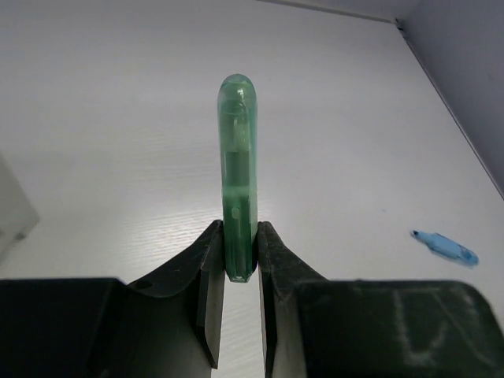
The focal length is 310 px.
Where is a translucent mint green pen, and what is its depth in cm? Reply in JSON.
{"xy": [237, 101], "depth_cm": 9.2}
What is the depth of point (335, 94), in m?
0.505
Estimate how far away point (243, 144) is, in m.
0.097
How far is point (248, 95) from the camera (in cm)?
9.4
